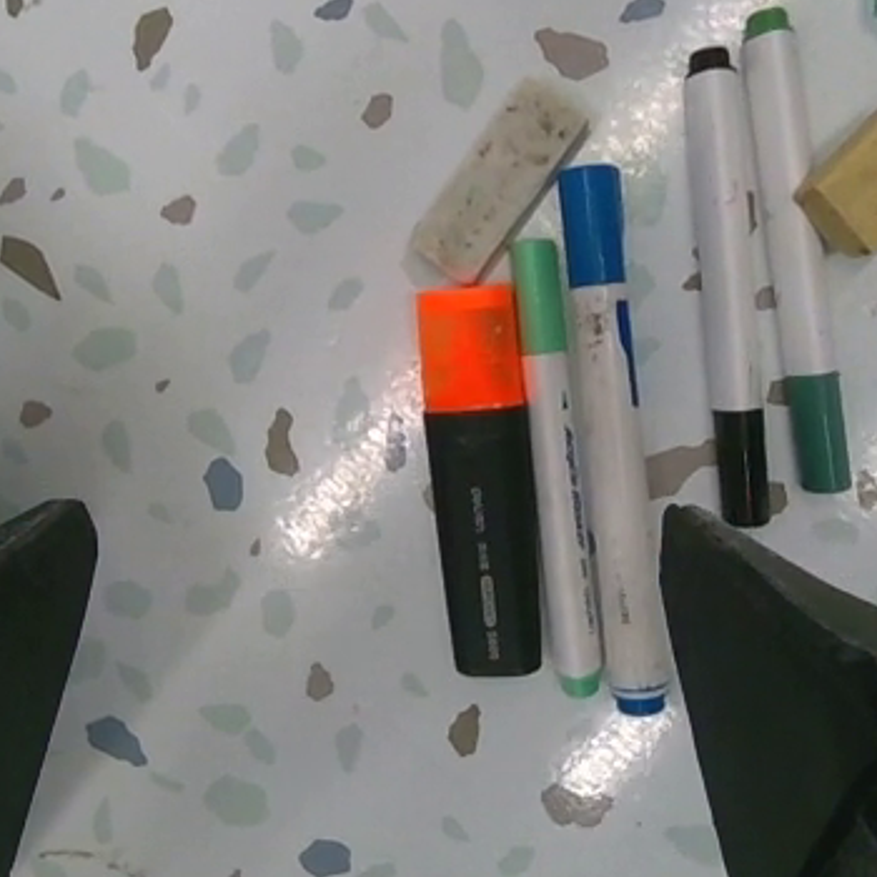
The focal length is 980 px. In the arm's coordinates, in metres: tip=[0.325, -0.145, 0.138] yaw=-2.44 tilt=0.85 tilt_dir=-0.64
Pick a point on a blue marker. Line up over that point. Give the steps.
Blue marker: at (592, 189)
Where the gripper would land: (494, 443)
Offset right in the picture ≈ 0.025 m
Offset up in the picture ≈ 0.065 m
Picture right, in the arm's axes = (cos(yaw), sin(yaw)) = (cos(-2.44), sin(-2.44)) = (-0.764, -0.645)
Picture up, in the arm's axes = (-sin(yaw), cos(yaw)) = (0.645, -0.764)
Move = offset right · picture right + offset up · picture up = 0.025 · (-0.764, -0.645) + 0.065 · (0.645, -0.764) = (0.023, -0.066) m
New position = tip + move = (0.325, -0.145) + (0.023, -0.066) = (0.348, -0.211) m
Length of the move = √(0.023² + (-0.066)²) = 0.070 m
Lined up to begin with (within 0.02 m)? 0.070 ≥ 0.02, so no
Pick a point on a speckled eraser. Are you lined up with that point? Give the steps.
Speckled eraser: at (502, 176)
Where the gripper would land: (494, 443)
Offset right in the picture ≈ 0.001 m
Offset up in the picture ≈ 0.070 m
Picture right, in the arm's axes = (cos(yaw), sin(yaw)) = (cos(-2.44), sin(-2.44)) = (-0.764, -0.645)
Picture up, in the arm's axes = (-sin(yaw), cos(yaw)) = (0.645, -0.764)
Move = offset right · picture right + offset up · picture up = 0.001 · (-0.764, -0.645) + 0.070 · (0.645, -0.764) = (0.044, -0.054) m
New position = tip + move = (0.325, -0.145) + (0.044, -0.054) = (0.369, -0.199) m
Length of the move = √(0.044² + (-0.054)²) = 0.070 m
Lined up (within 0.02 m)? 0.070 ≥ 0.02, so no
